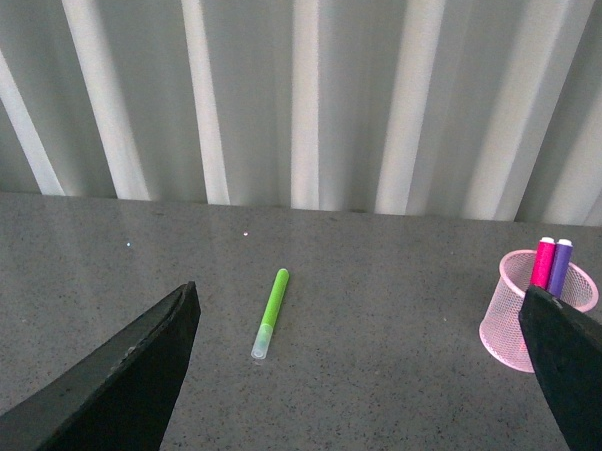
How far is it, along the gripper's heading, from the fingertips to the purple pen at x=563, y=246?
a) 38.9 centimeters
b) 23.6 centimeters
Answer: b) 23.6 centimeters
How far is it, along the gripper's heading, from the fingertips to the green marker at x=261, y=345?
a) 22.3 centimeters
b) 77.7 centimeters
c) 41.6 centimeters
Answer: a) 22.3 centimeters
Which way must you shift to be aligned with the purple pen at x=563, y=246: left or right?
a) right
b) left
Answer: a) right
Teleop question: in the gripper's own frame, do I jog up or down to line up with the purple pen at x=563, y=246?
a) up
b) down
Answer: b) down
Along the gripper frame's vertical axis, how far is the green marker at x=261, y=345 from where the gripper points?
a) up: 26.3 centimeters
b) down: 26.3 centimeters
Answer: b) down: 26.3 centimeters
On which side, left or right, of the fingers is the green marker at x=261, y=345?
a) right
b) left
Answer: b) left
